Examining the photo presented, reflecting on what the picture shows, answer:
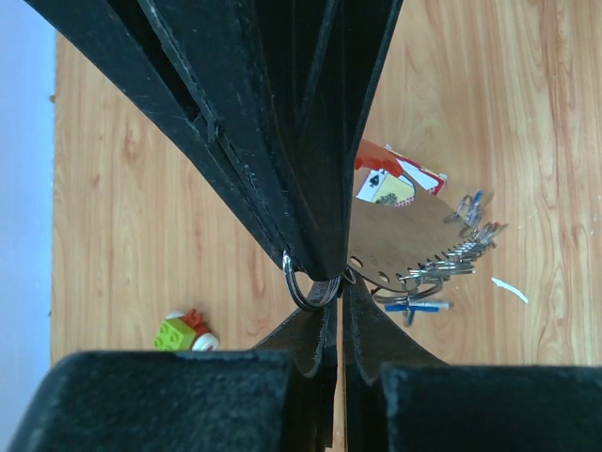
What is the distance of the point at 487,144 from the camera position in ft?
1.11

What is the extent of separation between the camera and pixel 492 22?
0.34 metres

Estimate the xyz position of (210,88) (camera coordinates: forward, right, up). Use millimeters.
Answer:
(64, -14, 21)

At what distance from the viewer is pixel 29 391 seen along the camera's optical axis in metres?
0.59

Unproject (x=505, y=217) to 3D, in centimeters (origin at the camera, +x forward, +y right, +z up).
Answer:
(32.8, 17.4, 0.7)

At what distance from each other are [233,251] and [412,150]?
22.1cm

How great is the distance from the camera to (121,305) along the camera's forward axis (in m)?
0.54

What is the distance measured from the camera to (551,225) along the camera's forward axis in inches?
12.23

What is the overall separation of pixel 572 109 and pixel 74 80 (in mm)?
629

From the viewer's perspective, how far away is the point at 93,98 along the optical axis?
590 mm

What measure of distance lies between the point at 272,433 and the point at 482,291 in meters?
0.34

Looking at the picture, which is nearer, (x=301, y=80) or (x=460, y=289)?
(x=301, y=80)

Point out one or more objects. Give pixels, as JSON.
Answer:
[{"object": "keys", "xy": [461, 256]}, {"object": "keyring", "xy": [301, 282]}, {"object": "grey crescent fob", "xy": [409, 243]}]

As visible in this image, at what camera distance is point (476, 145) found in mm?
343

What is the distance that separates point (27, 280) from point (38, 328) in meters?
0.07

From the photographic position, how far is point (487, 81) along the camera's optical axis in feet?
1.12

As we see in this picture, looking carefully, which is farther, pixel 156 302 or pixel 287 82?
pixel 156 302

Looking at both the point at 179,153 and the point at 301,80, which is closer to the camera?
the point at 301,80
